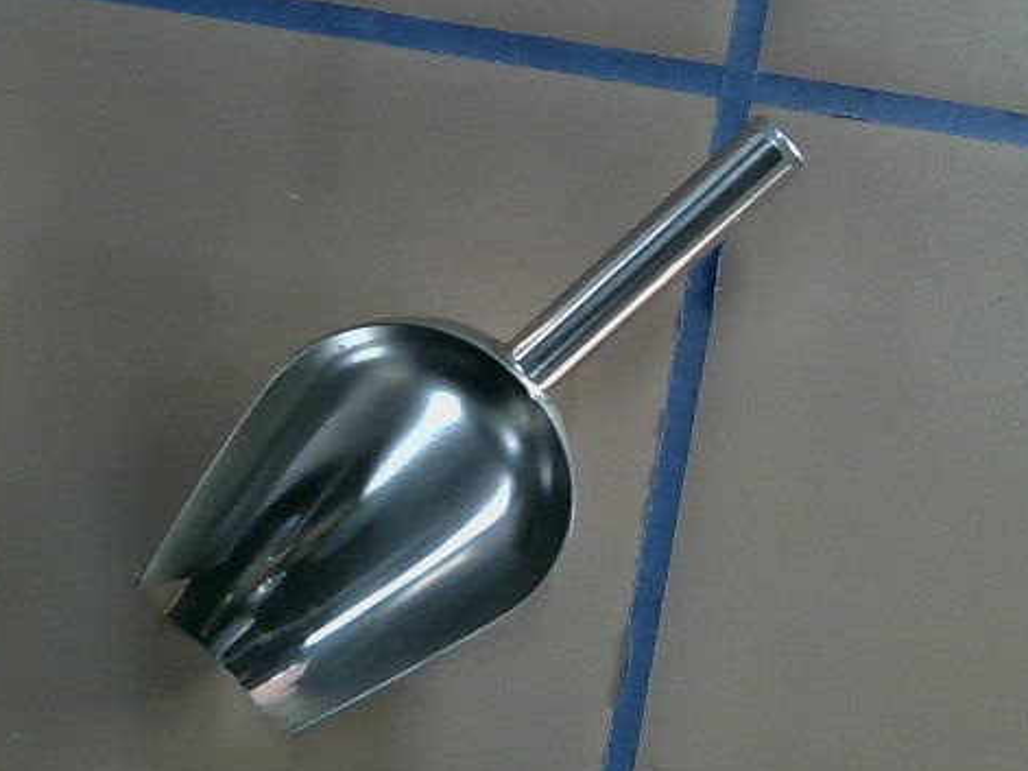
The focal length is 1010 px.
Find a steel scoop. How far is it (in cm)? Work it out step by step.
Location: (367, 520)
Endpoints: (225, 668), (755, 124)
Apparent size = √((755 - 225)² + (668 - 124)²) = 759 px
Physical size ≈ 23.1 cm
Depth = focal length · physical size / apparent size = 1010 · 23.1 / 759 = 30.7 cm
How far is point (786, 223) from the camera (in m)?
0.324
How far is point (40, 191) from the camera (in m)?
0.322
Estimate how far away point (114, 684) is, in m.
0.338
